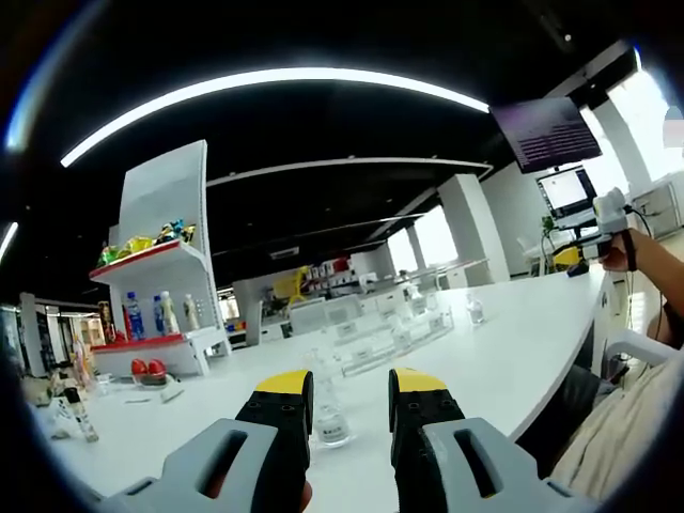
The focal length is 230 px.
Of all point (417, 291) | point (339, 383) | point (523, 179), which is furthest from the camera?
point (523, 179)

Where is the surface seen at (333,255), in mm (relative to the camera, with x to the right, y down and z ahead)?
(-422, -116, 6308)

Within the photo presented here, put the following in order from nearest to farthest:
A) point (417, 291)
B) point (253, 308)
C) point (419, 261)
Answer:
point (417, 291) → point (253, 308) → point (419, 261)

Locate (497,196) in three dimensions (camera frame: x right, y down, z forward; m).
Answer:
(3.620, -1.561, 4.505)

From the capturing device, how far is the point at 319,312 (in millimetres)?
1361

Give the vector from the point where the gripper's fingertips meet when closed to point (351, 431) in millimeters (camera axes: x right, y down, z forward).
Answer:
(5, 182, 119)

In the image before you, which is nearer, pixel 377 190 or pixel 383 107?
pixel 383 107

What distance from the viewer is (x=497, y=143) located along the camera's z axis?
336.9 cm

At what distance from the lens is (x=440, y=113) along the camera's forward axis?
2.590 m

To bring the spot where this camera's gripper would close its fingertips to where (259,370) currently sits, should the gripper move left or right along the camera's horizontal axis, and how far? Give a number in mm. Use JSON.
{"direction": "left", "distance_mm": 291}

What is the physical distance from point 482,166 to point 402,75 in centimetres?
358.0

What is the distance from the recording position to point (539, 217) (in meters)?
3.532

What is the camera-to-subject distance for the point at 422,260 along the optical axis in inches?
220.24

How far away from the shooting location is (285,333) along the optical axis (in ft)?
8.593

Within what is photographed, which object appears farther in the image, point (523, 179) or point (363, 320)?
point (523, 179)

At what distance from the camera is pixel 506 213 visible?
438.8cm

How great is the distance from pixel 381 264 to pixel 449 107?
4.279m

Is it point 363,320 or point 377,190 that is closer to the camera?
point 363,320

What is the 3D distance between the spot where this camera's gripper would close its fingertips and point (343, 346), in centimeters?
41.6

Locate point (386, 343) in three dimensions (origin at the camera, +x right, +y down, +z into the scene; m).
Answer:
(0.089, 0.200, 0.512)

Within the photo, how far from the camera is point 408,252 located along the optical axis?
5799 millimetres

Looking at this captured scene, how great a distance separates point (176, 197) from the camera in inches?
39.79

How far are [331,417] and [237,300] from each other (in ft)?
20.165

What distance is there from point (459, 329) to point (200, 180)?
1.449 meters

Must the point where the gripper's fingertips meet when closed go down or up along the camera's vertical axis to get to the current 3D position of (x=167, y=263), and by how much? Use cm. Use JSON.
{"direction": "up", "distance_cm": 3.5}

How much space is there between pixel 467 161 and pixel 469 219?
4.022 ft

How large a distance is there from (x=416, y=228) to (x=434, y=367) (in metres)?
5.759
